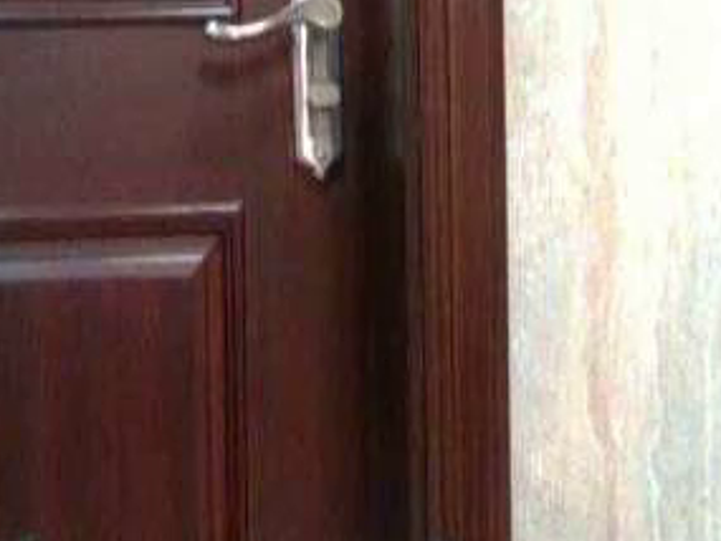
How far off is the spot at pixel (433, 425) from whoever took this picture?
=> About 67.0 cm.
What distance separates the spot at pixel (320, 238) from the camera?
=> It's roughly 75.6 cm from the lens.
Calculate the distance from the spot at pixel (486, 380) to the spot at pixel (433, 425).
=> Roughly 4.9 cm.
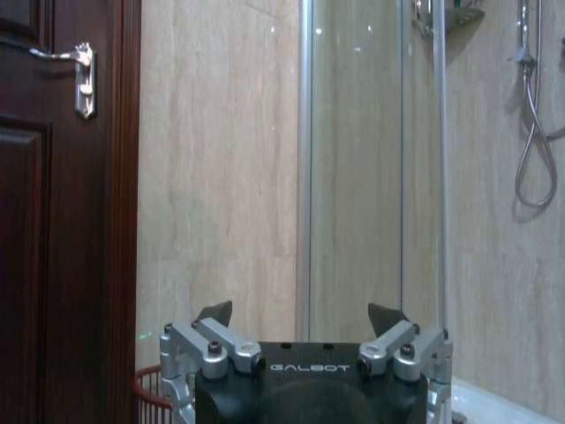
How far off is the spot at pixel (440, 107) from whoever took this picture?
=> About 65.6 cm.
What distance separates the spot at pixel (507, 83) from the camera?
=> It's roughly 124.2 cm from the lens.
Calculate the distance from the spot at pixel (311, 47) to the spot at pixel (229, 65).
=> Roughly 30.3 cm.
